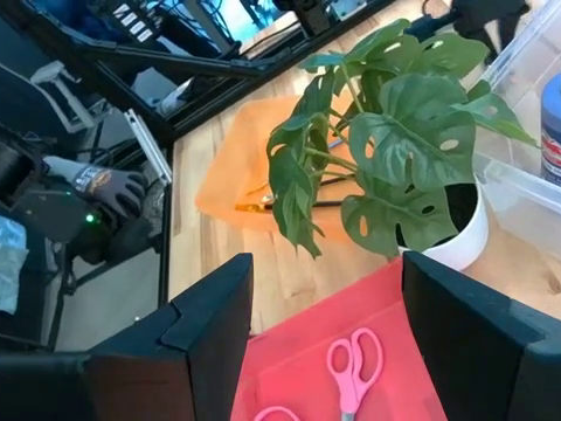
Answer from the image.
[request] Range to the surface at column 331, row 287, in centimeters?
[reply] 43.0
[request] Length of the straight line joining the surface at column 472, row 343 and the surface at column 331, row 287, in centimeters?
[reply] 36.5
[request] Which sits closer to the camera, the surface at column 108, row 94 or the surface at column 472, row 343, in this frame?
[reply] surface at column 472, row 343
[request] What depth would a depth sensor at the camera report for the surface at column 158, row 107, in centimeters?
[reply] 78.8
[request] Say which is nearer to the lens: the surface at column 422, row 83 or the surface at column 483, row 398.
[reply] surface at column 483, row 398
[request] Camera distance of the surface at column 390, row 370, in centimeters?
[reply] 35.3
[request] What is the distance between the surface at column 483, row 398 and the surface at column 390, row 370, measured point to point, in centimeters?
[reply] 31.4
